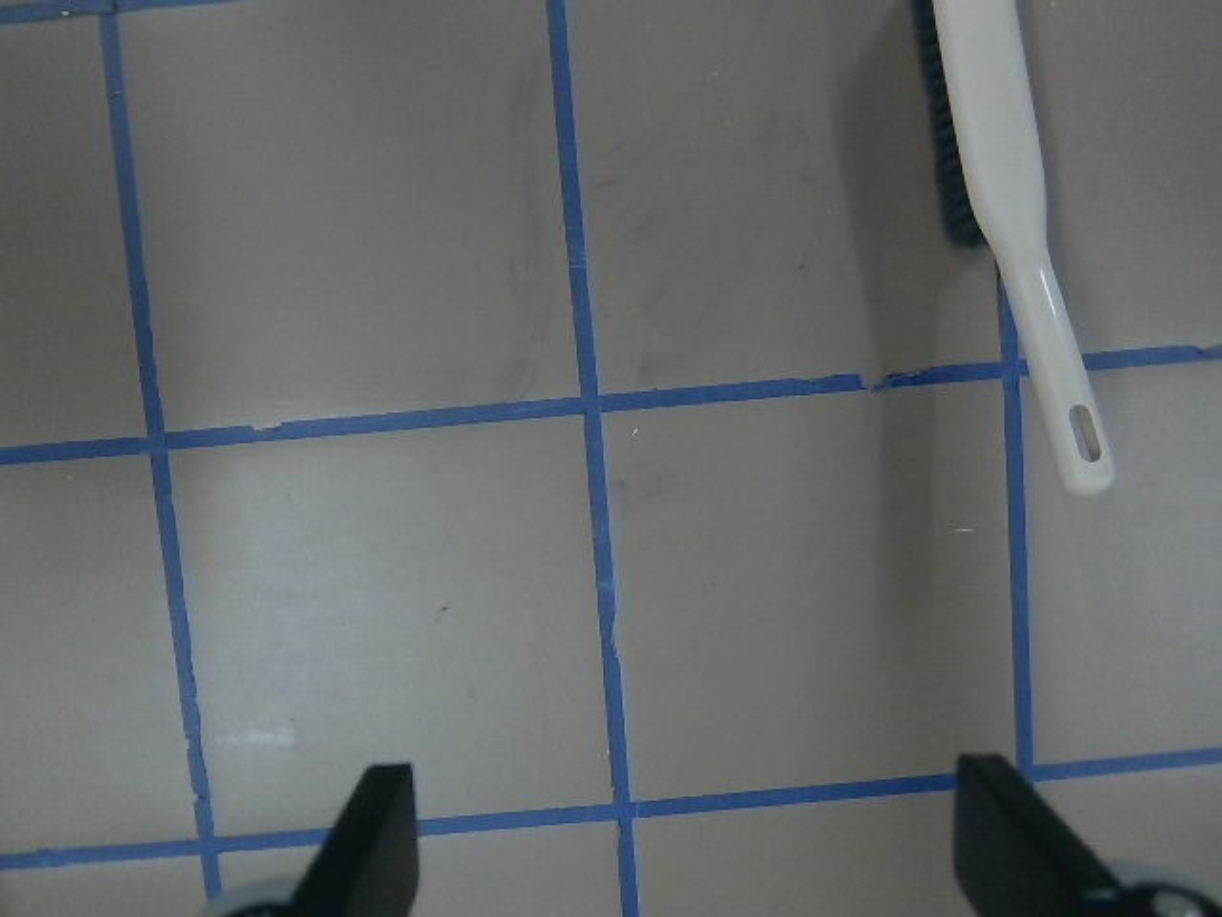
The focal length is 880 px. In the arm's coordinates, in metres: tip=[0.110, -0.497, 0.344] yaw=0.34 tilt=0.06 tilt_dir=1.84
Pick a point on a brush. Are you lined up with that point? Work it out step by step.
Brush: pixel (1012, 172)
Where the gripper would land: (636, 542)
Offset right in the image ~ 0.191 m
Offset up in the image ~ 0.190 m
Image right, in the arm's axes = (cos(yaw), sin(yaw)) = (cos(0.34), sin(0.34)) = (0.943, 0.333)
Image up, in the arm's axes = (-sin(yaw), cos(yaw)) = (-0.333, 0.943)
Move = offset right * image right + offset up * image up = 0.191 * (0.943, 0.333) + 0.190 * (-0.333, 0.943) = (0.117, 0.243) m
New position = tip + move = (0.110, -0.497) + (0.117, 0.243) = (0.227, -0.254) m
Length of the move = sqrt(0.117**2 + 0.243**2) = 0.270 m
Lined up (within 0.02 m)? 0.270 >= 0.02, so no
